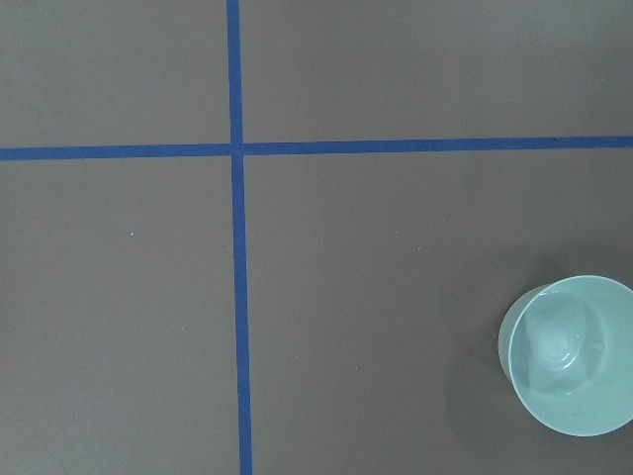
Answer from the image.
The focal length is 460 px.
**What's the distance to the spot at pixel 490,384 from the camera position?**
15.3 in

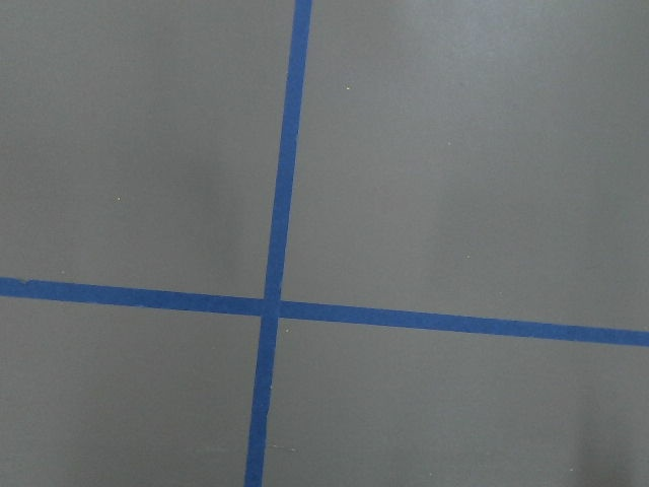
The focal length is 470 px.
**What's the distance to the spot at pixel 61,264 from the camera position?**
10.2 in

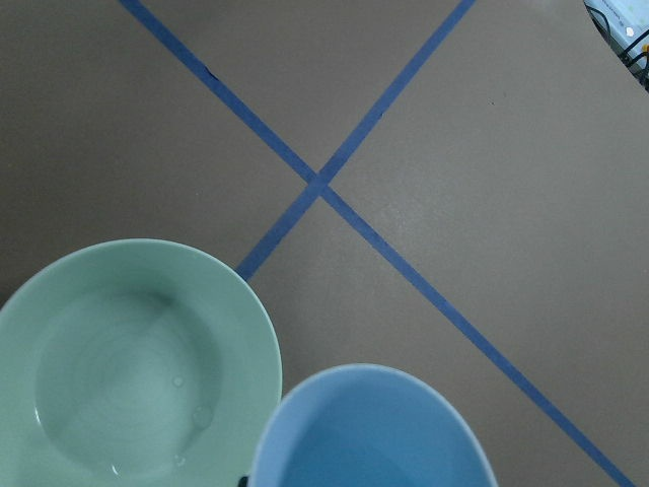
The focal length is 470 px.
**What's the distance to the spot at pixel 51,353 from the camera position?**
8.3 in

